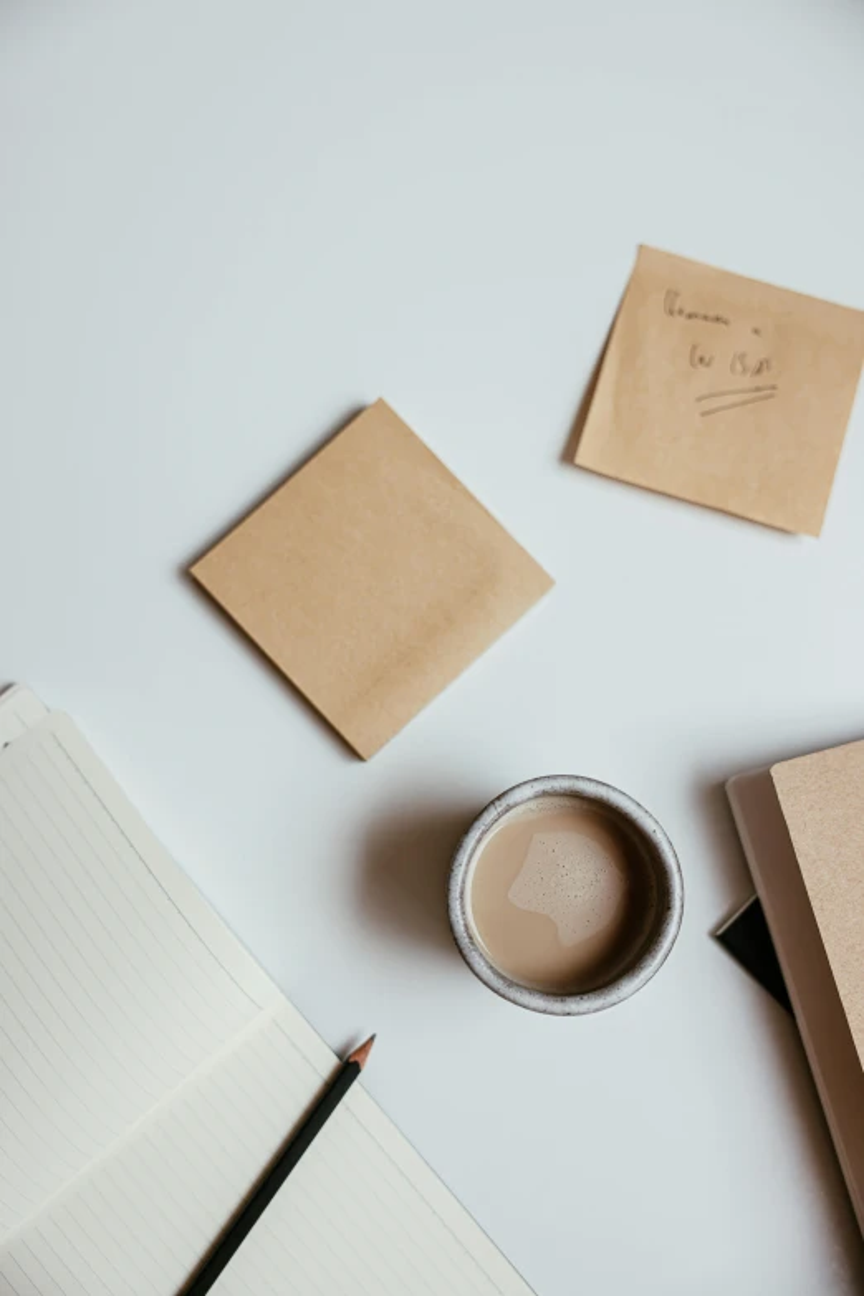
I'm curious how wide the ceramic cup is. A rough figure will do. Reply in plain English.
About 3 inches, judging by the image.
